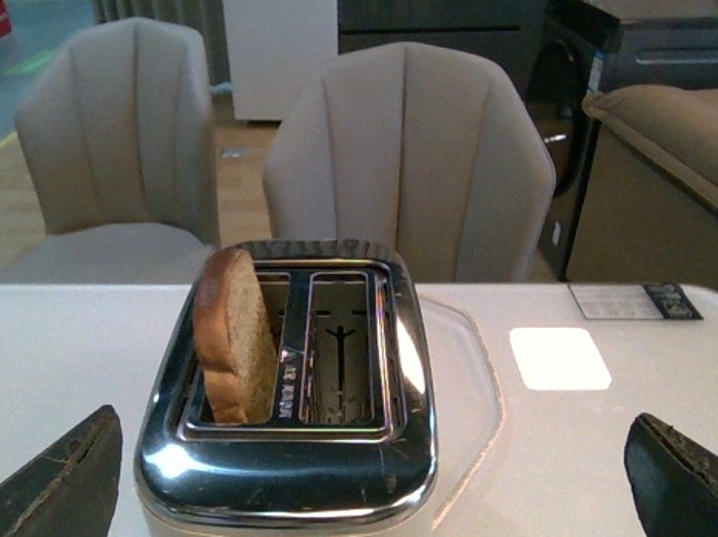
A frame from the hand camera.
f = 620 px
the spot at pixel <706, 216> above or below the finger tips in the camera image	Above.
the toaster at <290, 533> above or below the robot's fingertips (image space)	Below.
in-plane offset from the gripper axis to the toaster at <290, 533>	2.2 cm to the left and 15.7 cm down.
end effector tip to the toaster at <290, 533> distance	19.0 cm.
